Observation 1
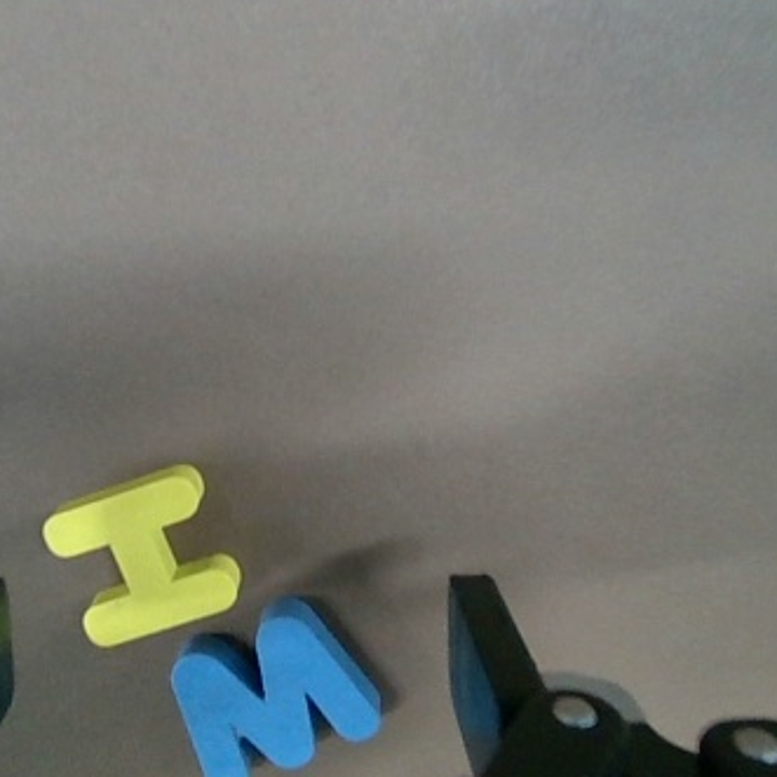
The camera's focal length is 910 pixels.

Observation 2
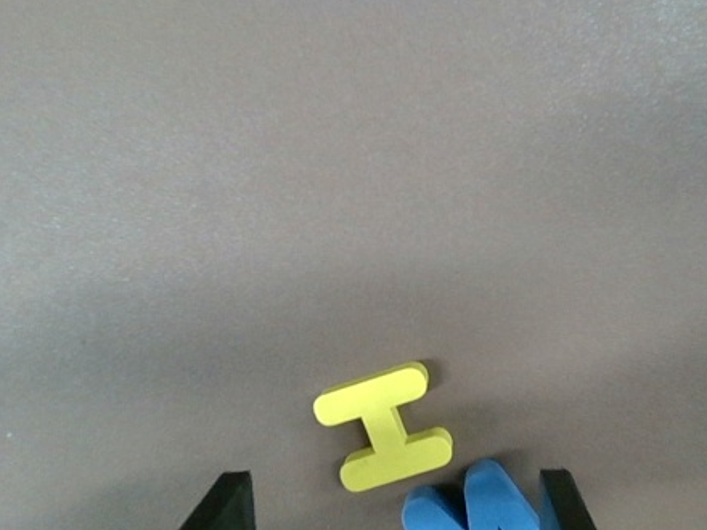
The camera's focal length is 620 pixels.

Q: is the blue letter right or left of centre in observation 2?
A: right
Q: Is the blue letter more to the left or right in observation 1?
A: left
